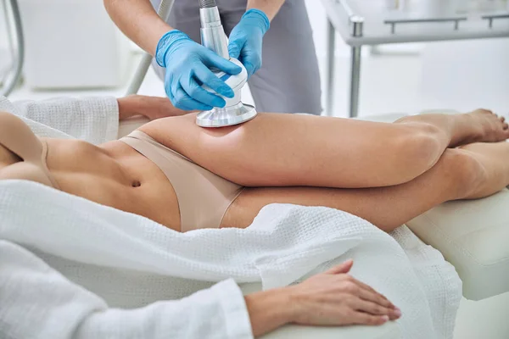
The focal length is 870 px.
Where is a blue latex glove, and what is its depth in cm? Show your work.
Location: (192, 72)
Endpoints: (161, 37), (221, 107)
Size in the image = √((221 - 161)² + (107 - 37)²) = 92 px
True size ≈ 15.2 cm
Distance = focal length · true size / size in the image = 870 · 15.2 / 92 = 143.7 cm
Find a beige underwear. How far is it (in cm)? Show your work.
Location: (188, 184)
Endpoints: (133, 131), (223, 215)
Size in the image = √((223 - 133)² + (215 - 131)²) = 123 px
True size ≈ 21.0 cm
Distance = focal length · true size / size in the image = 870 · 21.0 / 123 = 148.5 cm
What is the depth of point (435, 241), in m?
1.488
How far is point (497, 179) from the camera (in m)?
1.539
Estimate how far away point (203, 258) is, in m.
1.308
